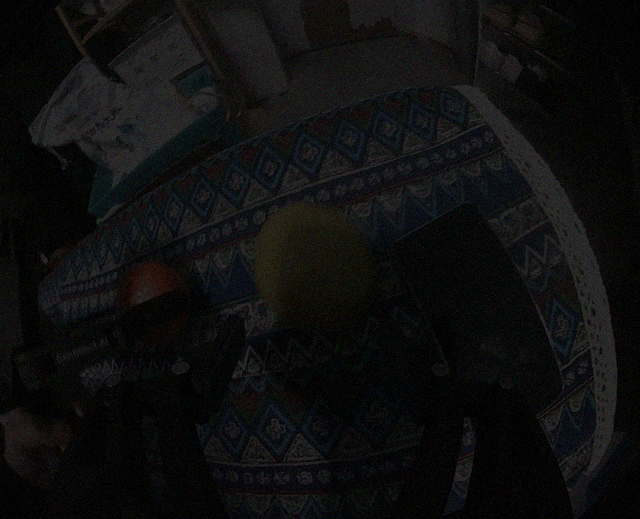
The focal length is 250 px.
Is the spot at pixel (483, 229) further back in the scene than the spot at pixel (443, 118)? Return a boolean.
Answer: False
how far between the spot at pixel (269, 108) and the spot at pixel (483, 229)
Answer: 100.0 centimeters
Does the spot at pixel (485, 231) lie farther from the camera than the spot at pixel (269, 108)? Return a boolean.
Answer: False
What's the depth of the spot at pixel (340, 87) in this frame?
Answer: 83.6 centimeters
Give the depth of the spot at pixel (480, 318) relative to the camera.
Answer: 12.2 centimeters
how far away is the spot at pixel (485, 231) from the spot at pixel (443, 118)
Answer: 11.1 centimeters
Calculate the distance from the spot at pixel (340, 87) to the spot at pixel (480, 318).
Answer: 102.9 centimeters
